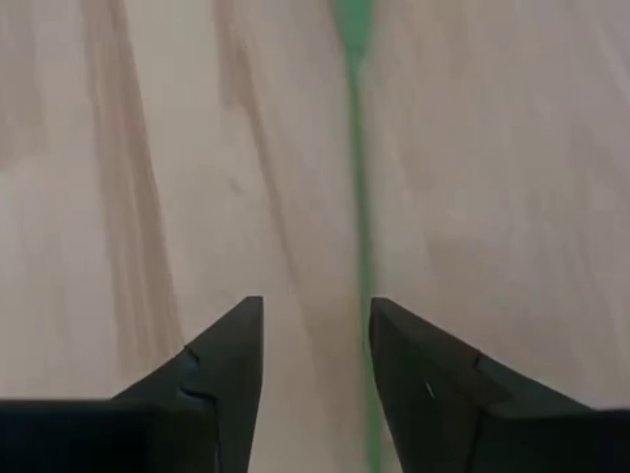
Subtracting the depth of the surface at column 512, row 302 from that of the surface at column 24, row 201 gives 1.1 inches.
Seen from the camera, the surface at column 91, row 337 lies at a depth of 6.3 inches.
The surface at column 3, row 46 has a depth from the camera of 7.3 inches.
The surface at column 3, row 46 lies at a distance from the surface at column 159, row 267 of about 5.3 inches.
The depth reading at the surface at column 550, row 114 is 6.0 inches.
